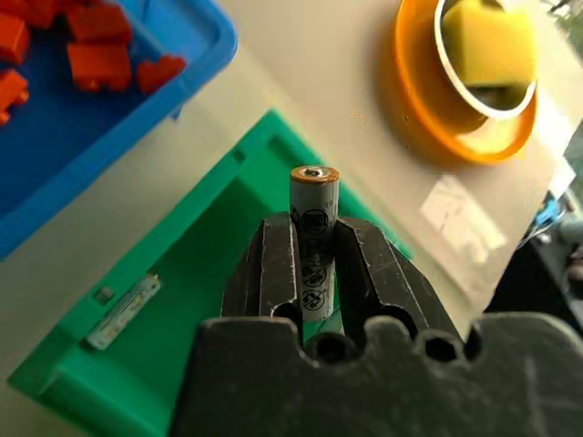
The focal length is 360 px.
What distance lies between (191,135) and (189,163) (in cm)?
1.9

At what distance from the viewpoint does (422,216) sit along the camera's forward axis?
337mm

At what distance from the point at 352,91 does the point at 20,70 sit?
24.8 centimetres

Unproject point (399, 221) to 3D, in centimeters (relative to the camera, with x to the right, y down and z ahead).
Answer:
(10.1, 0.3, 32.3)

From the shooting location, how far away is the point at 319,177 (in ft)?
0.317

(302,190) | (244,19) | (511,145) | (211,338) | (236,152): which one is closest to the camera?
(211,338)

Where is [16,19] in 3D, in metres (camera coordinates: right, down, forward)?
(-0.153, -0.113, 0.201)

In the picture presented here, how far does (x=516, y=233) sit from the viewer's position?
0.413m

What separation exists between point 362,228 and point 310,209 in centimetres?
1.5

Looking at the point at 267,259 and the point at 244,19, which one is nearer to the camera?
the point at 267,259

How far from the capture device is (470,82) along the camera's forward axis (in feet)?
1.172

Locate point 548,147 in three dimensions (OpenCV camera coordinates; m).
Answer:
(0.352, -0.094, 0.475)

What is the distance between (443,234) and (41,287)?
1.072 ft

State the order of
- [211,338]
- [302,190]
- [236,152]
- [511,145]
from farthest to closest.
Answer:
[511,145] → [236,152] → [302,190] → [211,338]

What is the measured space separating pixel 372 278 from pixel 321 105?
0.856 feet

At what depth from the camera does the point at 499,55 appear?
1.183 ft

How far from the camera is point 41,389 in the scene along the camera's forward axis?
138mm

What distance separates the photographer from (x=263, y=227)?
0.095m

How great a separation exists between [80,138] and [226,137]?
0.299ft

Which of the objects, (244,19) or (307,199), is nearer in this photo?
(307,199)

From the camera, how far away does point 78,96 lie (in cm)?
21.8

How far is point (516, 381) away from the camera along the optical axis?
0.053 meters

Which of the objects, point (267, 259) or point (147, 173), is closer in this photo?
point (267, 259)
